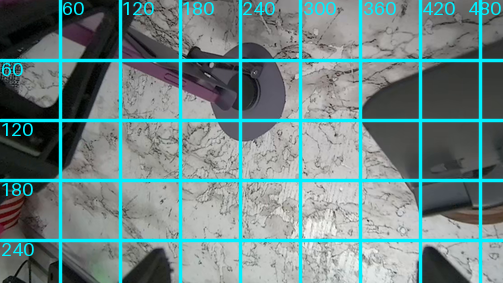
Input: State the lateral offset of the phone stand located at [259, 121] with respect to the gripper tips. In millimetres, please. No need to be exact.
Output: left: 33
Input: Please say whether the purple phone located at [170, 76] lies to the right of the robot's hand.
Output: No.
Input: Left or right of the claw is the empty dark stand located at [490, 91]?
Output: right
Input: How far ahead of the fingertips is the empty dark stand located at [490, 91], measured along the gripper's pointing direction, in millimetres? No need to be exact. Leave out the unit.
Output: 23
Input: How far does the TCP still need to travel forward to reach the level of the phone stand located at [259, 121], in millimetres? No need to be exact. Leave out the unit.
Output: 182
